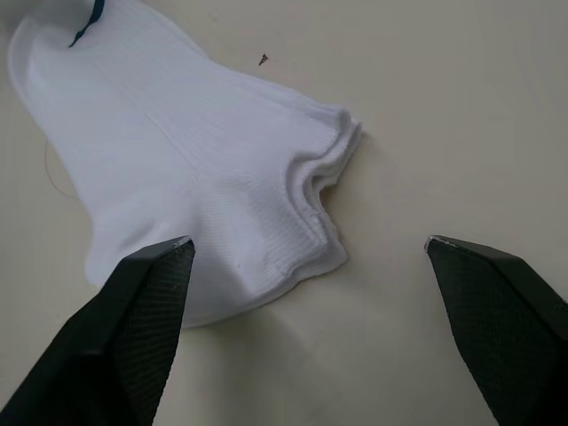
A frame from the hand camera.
**Question:** Determine whether point [273, 266] is located at a distance greater than 1.7 inches from the camera. (yes/no)
**Answer:** yes

**Question:** Determine whether point [313, 342] is located at a distance greater than 8 inches from the camera. (yes/no)
**Answer:** no

**Question:** Determine whether point [493, 301] is located at a distance greater than 2.2 inches from the camera. (yes/no)
**Answer:** yes

**Question:** Determine whether point [126, 122] is located at a distance greater than 11 inches from the camera. (yes/no)
**Answer:** no

**Question:** Determine whether point [291, 307] is located at a distance greater than 2 inches from the camera. (yes/no)
**Answer:** yes

